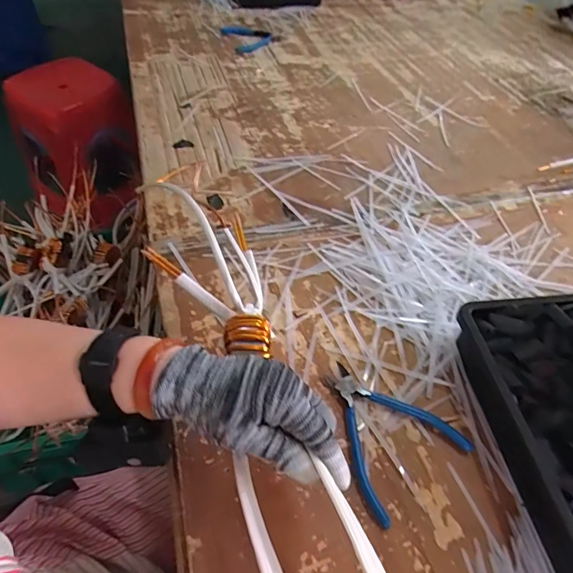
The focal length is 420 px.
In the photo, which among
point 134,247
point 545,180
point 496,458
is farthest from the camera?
point 134,247

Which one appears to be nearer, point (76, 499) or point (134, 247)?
point (76, 499)

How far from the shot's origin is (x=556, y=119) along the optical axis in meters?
0.820

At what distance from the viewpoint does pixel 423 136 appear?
0.751m

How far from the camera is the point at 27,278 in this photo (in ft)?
2.955

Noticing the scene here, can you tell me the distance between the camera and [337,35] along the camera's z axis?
1016 millimetres

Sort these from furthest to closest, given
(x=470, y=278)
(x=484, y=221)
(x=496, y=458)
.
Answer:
1. (x=484, y=221)
2. (x=470, y=278)
3. (x=496, y=458)

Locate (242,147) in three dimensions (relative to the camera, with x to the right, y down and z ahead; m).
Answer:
(-0.073, -0.232, 0.696)

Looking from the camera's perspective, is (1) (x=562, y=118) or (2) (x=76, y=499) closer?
(2) (x=76, y=499)

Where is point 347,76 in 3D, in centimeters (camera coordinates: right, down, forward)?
(12.9, -44.6, 88.6)

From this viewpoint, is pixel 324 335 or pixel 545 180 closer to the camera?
pixel 324 335

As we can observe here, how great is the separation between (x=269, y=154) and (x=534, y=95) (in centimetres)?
61.9

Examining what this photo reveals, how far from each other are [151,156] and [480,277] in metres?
0.534

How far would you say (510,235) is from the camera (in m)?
0.597

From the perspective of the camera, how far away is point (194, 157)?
681 millimetres

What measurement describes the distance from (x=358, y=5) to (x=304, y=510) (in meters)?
1.255

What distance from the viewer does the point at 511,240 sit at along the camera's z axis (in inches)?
23.27

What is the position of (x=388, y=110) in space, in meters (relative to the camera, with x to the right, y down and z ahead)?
(0.195, -0.337, 0.800)

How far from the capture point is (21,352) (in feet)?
1.038

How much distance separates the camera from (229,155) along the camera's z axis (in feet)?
2.250

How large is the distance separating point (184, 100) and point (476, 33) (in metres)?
0.806

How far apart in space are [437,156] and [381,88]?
23.8cm

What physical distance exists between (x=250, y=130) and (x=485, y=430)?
576 millimetres
